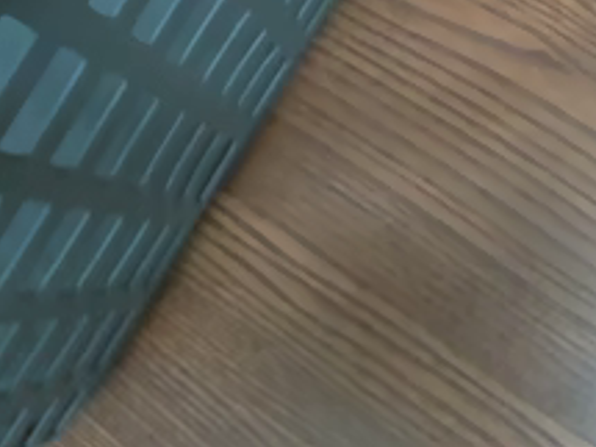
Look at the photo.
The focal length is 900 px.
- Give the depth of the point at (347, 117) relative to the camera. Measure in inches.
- 15.1 in
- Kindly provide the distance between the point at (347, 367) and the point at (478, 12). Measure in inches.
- 6.2 in
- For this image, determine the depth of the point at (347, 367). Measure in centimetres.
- 37.4 cm
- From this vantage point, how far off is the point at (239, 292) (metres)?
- 0.389 m
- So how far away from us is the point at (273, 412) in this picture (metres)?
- 0.380 m
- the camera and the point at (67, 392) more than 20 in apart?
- nope
